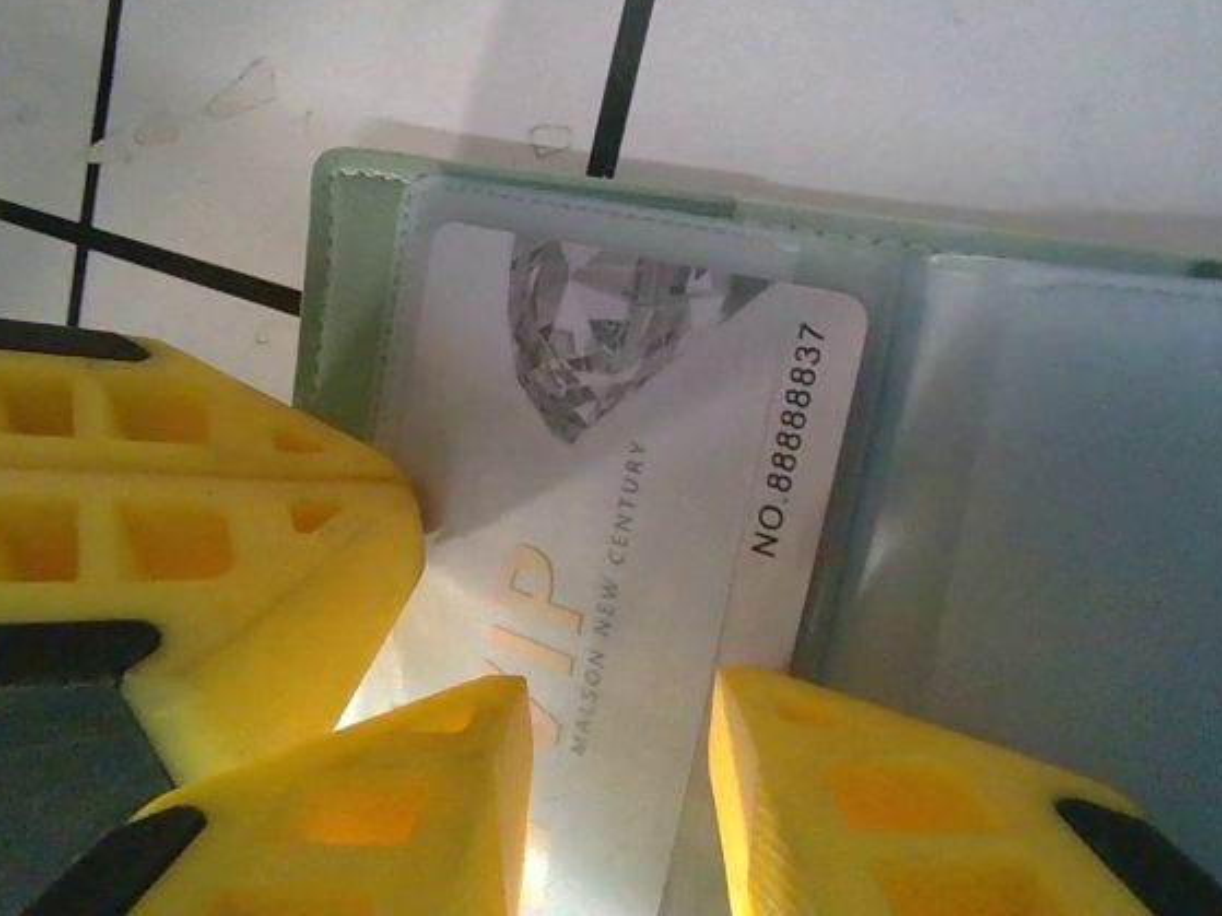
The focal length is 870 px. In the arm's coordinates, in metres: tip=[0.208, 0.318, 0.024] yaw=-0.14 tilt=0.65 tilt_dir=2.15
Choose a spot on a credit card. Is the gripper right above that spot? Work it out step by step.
Credit card: at (648, 525)
Going straight down, the gripper lands at: (645, 702)
Error right in the picture ≈ 0.001 m
Error up in the picture ≈ 0.020 m
Picture right, in the arm's axes = (cos(yaw), sin(yaw)) = (cos(-0.14), sin(-0.14)) = (0.990, -0.140)
Picture up, in the arm's axes = (-sin(yaw), cos(yaw)) = (0.140, 0.990)
Move = error right × picture right + error up × picture up = 0.001 × (0.990, -0.140) + 0.020 × (0.140, 0.990) = (0.004, 0.020) m
Goal = tip + move = (0.208, 0.318) + (0.004, 0.020) = (0.212, 0.338) m
Distance to move = √(0.004² + 0.020²) = 0.02040 m
Lined up (within 0.02 m)? 0.02040 ≥ 0.02, so no
